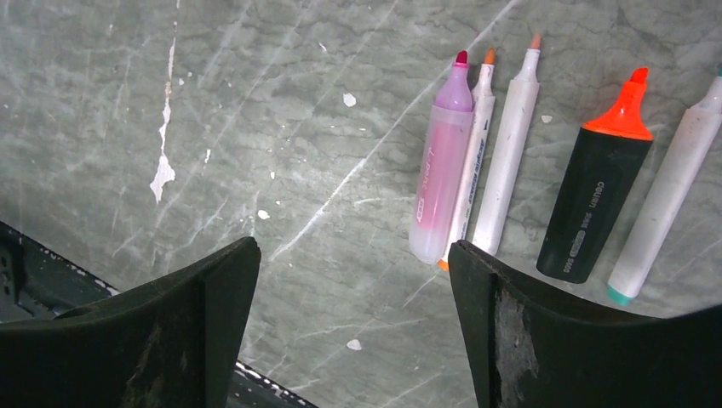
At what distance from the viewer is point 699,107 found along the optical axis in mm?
147

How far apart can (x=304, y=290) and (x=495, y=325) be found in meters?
0.174

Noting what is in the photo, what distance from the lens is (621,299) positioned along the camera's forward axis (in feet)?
0.572

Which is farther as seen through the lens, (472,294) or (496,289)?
(472,294)

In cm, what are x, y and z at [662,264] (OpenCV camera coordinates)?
(14.1, 3.0, 17.4)

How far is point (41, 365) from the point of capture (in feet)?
0.167

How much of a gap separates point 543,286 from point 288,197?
16.6 centimetres

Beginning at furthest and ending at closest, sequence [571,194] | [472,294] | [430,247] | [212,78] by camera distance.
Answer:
[212,78]
[430,247]
[571,194]
[472,294]

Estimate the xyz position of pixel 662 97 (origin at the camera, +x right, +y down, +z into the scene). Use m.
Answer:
(0.125, -0.044, 0.154)

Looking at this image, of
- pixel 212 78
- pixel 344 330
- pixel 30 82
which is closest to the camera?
pixel 212 78

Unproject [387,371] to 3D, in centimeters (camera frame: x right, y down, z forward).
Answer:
(1.4, 11.4, 24.7)

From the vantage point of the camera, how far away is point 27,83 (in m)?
0.270

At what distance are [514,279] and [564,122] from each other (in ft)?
0.345

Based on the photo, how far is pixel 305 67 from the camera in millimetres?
200

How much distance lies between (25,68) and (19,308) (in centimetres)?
24.1

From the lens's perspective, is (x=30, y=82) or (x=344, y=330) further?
(x=30, y=82)

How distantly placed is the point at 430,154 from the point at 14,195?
14.45 inches

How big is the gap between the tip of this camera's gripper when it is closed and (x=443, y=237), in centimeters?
5.7

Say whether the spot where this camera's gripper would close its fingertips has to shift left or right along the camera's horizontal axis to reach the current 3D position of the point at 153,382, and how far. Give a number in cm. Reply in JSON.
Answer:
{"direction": "left", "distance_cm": 3.9}

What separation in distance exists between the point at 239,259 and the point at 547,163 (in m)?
0.145

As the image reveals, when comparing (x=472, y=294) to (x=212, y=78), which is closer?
(x=472, y=294)

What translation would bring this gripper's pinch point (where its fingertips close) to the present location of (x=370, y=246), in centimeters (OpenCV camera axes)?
(0.8, 0.8, 7.2)

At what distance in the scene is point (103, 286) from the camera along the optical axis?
31.8cm

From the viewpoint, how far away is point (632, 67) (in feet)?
0.507

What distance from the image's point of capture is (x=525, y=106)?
16.3 centimetres

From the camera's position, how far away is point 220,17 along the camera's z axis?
0.206 meters

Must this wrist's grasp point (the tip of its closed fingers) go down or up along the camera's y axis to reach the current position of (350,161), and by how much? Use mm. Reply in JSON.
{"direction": "up", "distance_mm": 41}
